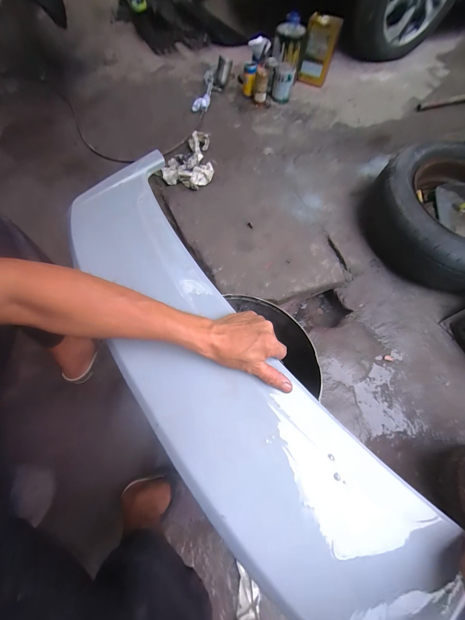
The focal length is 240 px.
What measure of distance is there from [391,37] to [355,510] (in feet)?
7.715

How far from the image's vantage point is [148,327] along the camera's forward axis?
12.31 inches

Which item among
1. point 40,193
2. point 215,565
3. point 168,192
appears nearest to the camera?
point 215,565

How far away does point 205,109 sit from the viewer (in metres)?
1.240

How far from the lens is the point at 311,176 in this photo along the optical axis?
3.440ft

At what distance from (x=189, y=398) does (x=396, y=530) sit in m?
0.296

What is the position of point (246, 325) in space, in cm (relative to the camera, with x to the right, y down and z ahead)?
(2.0, 2.3, 34.5)

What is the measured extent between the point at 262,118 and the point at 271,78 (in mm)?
188

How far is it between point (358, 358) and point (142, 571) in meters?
0.748

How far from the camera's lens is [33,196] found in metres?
1.233

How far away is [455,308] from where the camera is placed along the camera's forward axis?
0.851 meters

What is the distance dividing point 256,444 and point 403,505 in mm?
189

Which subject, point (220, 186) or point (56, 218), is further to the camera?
point (56, 218)

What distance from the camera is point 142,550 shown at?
0.339 m

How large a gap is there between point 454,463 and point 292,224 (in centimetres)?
88.3

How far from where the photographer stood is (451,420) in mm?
717

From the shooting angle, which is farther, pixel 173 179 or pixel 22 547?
pixel 173 179

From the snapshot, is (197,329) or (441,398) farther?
(441,398)

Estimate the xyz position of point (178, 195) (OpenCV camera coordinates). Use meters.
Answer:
(-0.228, -0.479, 1.001)

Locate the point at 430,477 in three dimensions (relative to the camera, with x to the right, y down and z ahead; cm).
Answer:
(52.5, 44.5, 63.1)

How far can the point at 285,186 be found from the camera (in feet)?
3.404

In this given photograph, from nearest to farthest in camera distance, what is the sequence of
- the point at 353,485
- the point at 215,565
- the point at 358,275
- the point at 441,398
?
the point at 353,485, the point at 215,565, the point at 441,398, the point at 358,275

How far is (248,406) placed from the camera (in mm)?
336
